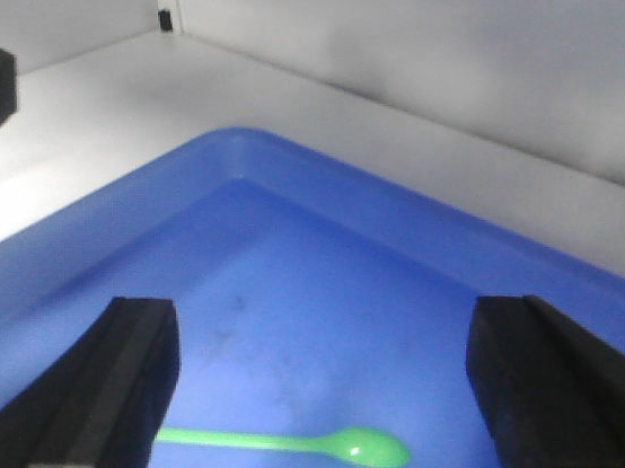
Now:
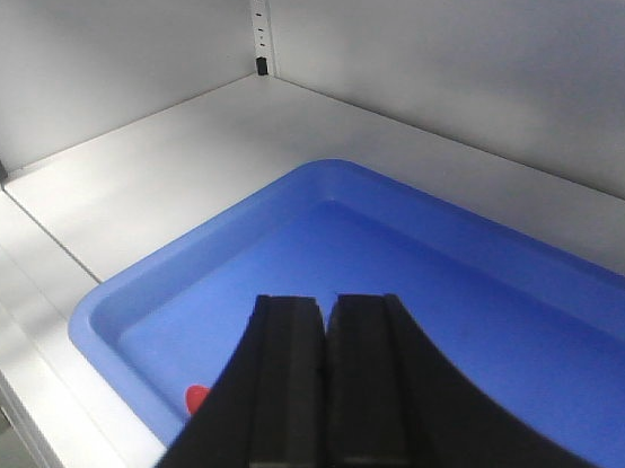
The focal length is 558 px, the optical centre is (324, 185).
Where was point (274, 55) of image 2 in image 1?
[180, 8]
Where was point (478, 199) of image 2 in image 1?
[422, 175]
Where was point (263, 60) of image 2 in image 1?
[166, 13]
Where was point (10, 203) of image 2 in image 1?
out of view
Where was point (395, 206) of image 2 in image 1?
[320, 186]
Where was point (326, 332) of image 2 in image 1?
on the gripper
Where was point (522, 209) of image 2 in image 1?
[475, 187]
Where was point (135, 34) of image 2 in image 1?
out of view
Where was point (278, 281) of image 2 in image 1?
[160, 288]
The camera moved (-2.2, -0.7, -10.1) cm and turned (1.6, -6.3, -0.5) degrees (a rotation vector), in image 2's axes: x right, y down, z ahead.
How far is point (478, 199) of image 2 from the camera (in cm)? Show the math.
In image 1: (422, 175)
Lens distortion: small
Without the rotation = (422, 175) rotated by (-1.6, 6.3, 0.5) degrees = (487, 192)
Parallax in x = 487 - 478 = 9 px, too small to triangulate
Depth ≈ 49.3 cm
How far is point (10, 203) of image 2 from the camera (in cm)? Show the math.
In image 1: out of view, so can't triangulate
Depth ≈ 53.0 cm
